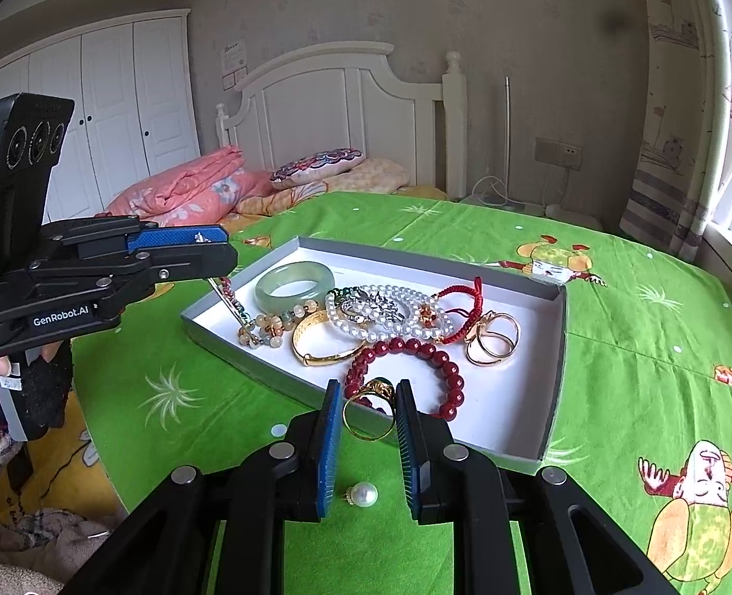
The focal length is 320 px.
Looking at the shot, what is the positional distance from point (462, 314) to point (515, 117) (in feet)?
3.41

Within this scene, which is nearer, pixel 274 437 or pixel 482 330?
pixel 274 437

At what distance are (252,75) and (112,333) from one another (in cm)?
168.0

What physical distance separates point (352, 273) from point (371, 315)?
10.0 cm

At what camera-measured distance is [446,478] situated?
0.232 ft

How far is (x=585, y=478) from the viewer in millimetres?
127

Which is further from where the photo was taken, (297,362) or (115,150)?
(115,150)

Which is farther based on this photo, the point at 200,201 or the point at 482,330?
the point at 200,201

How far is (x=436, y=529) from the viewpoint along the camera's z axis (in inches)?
4.86

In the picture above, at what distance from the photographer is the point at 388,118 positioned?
45.48 inches

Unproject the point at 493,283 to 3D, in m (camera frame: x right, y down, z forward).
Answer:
(0.111, -0.013, 0.266)

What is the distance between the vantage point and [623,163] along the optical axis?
759mm

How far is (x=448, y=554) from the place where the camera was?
0.363 ft

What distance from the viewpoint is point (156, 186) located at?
984 mm

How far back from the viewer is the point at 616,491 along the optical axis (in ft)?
0.37

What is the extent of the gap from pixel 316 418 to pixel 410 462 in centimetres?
3.3

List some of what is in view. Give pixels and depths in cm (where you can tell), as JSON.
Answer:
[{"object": "red bead bracelet", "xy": [419, 359]}, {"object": "jade bangle", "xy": [294, 281]}, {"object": "white tray", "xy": [557, 375], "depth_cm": 16.3}, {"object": "headboard", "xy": [341, 104], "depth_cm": 123.0}, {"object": "gold bangle", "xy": [320, 344]}, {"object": "pearl necklace", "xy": [393, 332]}]

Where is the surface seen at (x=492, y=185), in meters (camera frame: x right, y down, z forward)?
(0.452, -0.406, 1.047)
